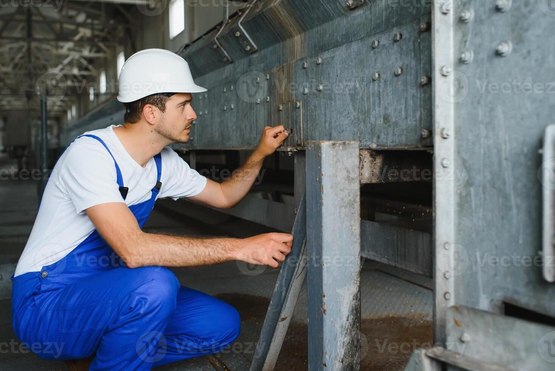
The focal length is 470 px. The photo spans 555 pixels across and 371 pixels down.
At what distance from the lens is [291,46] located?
2150mm

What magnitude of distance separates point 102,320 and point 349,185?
100cm

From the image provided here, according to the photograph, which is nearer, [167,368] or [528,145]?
[528,145]

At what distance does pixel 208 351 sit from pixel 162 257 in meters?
0.59

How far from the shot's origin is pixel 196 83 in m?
3.36

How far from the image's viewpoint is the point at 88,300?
5.51 feet

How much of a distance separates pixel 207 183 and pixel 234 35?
34.4 inches

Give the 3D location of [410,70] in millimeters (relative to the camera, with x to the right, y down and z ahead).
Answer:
(394, -341, 1385)

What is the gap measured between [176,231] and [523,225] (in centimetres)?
466

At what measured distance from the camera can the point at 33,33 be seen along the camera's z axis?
15.5m

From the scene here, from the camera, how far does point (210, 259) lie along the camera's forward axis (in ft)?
5.52

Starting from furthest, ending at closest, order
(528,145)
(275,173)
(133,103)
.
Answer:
(275,173)
(133,103)
(528,145)

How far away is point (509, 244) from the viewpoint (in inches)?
43.6

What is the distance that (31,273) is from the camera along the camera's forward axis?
69.4 inches

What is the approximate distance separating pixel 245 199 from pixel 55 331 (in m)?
1.17

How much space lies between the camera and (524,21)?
1038 mm

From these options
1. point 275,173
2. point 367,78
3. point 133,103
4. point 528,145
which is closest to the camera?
point 528,145

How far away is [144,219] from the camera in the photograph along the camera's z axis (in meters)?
2.13

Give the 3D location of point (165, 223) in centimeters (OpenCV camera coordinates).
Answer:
(-143, 48, 593)

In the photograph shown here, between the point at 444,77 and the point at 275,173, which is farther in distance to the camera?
the point at 275,173

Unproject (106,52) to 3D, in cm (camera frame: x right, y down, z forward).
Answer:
(-567, -441, 1546)

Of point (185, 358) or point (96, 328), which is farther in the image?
point (185, 358)

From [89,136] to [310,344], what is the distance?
115 centimetres
